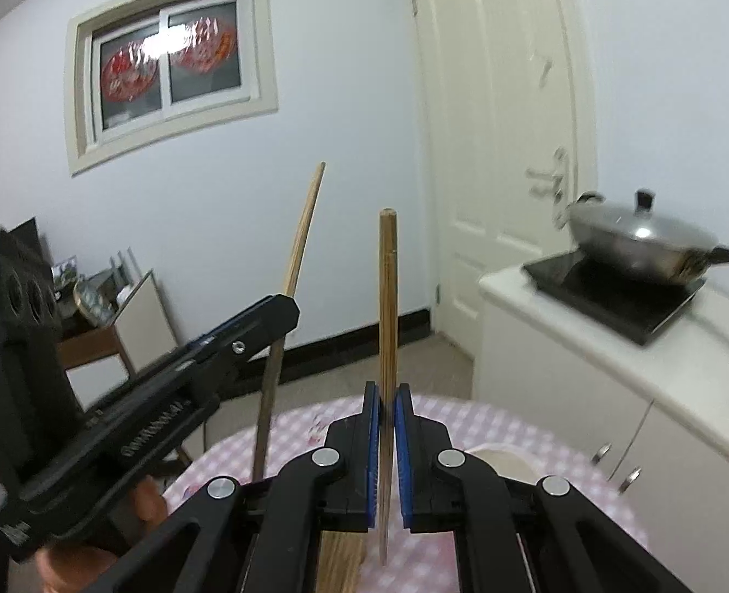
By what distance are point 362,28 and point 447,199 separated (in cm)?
95.9

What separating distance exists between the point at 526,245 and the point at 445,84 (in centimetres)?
77.8

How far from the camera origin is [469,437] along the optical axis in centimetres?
37.6

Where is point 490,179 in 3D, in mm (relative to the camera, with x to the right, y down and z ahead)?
(475, -452, 1171)

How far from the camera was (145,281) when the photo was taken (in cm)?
117.5

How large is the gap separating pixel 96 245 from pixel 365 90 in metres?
1.455

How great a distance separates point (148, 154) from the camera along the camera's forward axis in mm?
1183

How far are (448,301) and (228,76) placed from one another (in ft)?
5.190

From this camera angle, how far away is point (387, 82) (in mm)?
1381

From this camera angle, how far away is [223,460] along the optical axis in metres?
0.384

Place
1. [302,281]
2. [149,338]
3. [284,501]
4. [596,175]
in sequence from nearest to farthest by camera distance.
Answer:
[284,501] → [596,175] → [149,338] → [302,281]

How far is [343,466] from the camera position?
78mm

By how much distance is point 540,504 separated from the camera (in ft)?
0.195

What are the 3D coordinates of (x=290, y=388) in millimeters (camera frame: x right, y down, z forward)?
(-376, 462, 1638)

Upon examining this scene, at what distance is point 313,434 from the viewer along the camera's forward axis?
41.8 cm

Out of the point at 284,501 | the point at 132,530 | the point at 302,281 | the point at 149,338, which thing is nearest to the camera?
the point at 284,501

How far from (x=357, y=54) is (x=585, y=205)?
4.272ft

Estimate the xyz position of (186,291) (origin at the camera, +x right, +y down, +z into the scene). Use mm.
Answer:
(-843, -32, 1446)

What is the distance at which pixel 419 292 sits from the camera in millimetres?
1860

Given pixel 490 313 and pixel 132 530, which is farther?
pixel 490 313

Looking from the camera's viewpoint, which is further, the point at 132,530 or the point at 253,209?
the point at 253,209

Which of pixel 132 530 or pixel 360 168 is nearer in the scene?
pixel 132 530

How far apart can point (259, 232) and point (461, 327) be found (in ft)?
3.560
